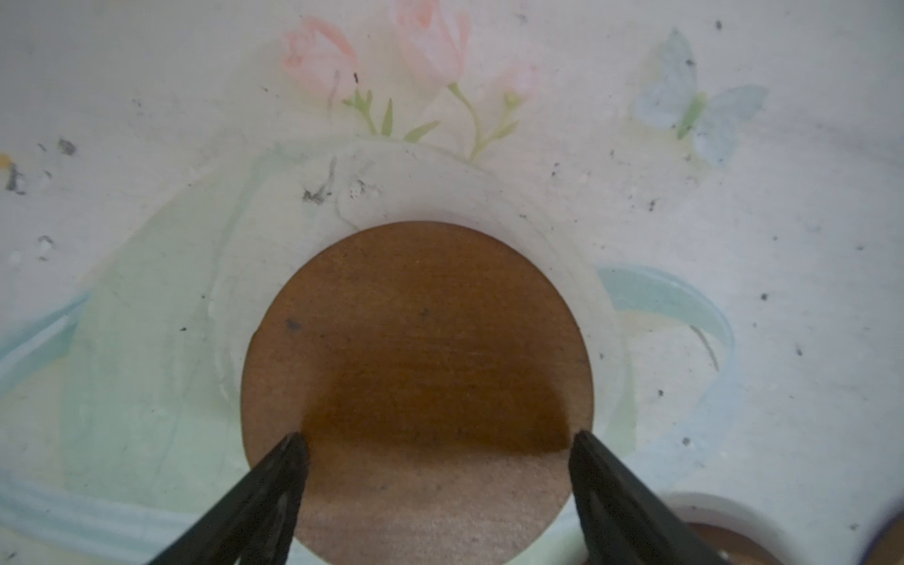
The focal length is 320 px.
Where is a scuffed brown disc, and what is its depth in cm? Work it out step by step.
Pixel: (419, 354)
Endpoints: (242, 392), (592, 394)
Apparent size = √((592 − 242)² + (394 − 392)²) = 350 px
Actual size ≈ 10.7 cm
Depth = focal length × actual size ÷ apparent size = 320 × 10.7 ÷ 350 = 9.8 cm
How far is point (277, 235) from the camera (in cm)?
10.7
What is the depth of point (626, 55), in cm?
10.8
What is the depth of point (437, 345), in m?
0.096
